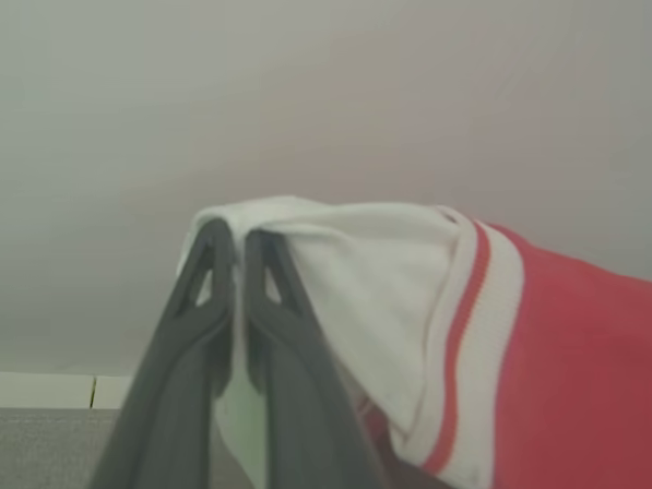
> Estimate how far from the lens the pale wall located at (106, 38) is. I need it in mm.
258
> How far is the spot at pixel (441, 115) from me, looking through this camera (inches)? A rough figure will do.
13
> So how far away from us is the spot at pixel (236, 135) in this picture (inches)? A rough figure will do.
12
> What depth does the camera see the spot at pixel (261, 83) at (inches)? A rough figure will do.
11
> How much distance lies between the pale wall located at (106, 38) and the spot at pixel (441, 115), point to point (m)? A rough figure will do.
0.20
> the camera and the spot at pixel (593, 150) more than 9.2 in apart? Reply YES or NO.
YES
